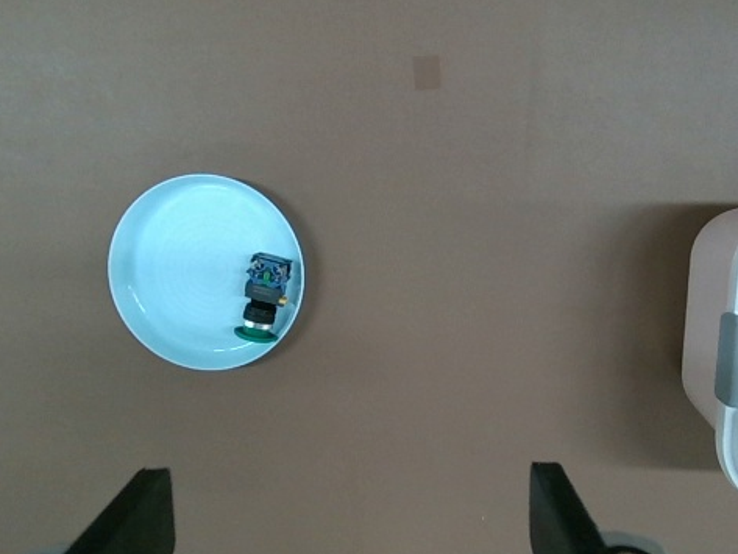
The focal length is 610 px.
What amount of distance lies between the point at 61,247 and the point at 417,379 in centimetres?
36.6

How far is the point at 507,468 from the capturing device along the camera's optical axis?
591 millimetres

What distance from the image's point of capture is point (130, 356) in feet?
1.987

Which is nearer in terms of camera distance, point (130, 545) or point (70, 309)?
point (130, 545)

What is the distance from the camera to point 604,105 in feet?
1.712

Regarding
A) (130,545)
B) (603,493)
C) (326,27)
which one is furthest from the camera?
(603,493)

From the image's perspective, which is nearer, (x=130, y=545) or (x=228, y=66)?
(x=130, y=545)

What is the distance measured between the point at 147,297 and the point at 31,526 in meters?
0.282

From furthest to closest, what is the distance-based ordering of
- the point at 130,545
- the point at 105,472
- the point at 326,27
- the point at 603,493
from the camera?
the point at 105,472
the point at 603,493
the point at 326,27
the point at 130,545

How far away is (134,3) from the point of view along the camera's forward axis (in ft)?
1.782

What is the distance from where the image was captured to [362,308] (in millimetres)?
576

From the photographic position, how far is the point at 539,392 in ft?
1.887

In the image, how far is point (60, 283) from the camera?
0.598 meters

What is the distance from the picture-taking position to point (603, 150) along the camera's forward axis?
20.83 inches

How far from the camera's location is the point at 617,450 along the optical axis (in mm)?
578

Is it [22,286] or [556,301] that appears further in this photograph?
[22,286]

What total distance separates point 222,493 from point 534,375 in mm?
332

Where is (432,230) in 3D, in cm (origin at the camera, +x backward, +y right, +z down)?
(-55.6, 6.0, -4.4)

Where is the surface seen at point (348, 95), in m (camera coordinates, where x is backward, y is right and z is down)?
(-0.541, -0.018, -0.164)

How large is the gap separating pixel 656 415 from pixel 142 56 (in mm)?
586

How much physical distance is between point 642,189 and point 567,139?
0.269 ft

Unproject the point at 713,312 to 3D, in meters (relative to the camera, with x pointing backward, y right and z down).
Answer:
(-0.445, 0.260, 0.027)

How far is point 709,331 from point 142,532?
0.444 m
